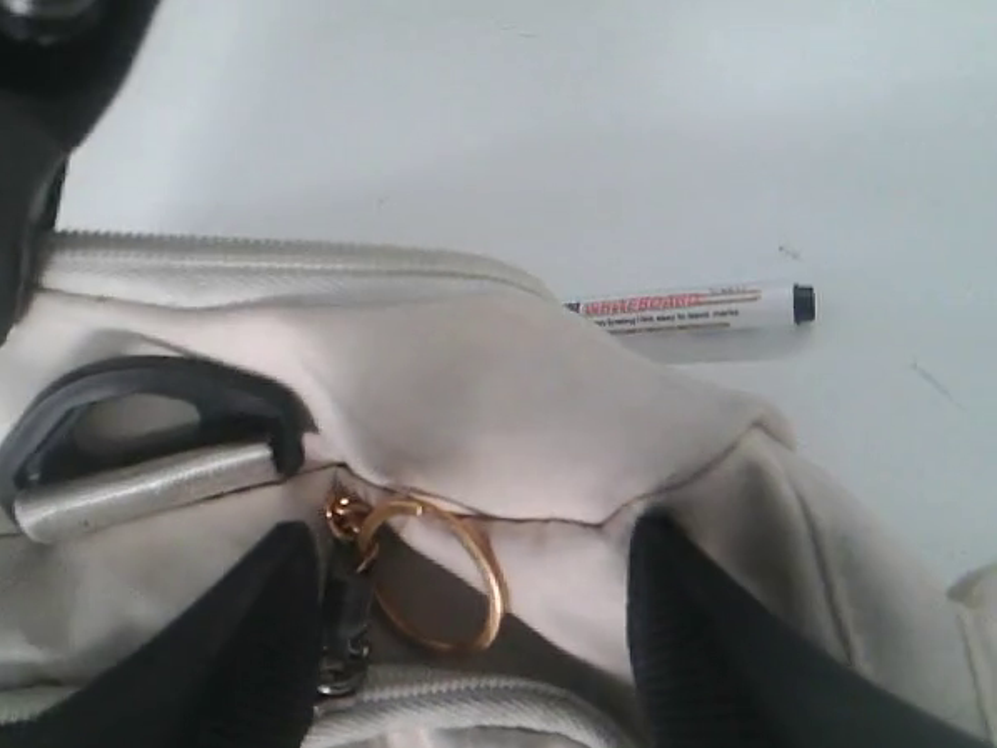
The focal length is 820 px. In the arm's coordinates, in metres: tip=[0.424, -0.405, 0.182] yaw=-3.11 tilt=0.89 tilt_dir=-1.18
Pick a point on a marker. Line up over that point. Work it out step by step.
Marker: at (736, 307)
Going straight down, the gripper lands at: (501, 596)
Offset right in the picture: about 0.037 m
Offset up in the picture: about 0.118 m
Picture right, in the arm's axes = (cos(yaw), sin(yaw)) = (cos(-3.11), sin(-3.11)) = (-1.000, -0.032)
Picture up, in the arm's axes = (-sin(yaw), cos(yaw)) = (0.032, -1.000)
Move = offset right * picture right + offset up * picture up = 0.037 * (-1.000, -0.032) + 0.118 * (0.032, -1.000) = (-0.033, -0.119) m
New position = tip + move = (0.424, -0.405) + (-0.033, -0.119) = (0.391, -0.524) m
Distance to move = sqrt((-0.033)^2 + (-0.119)^2) = 0.123 m
Lined up before moving (within 0.02 m)? 0.123 >= 0.02, so no
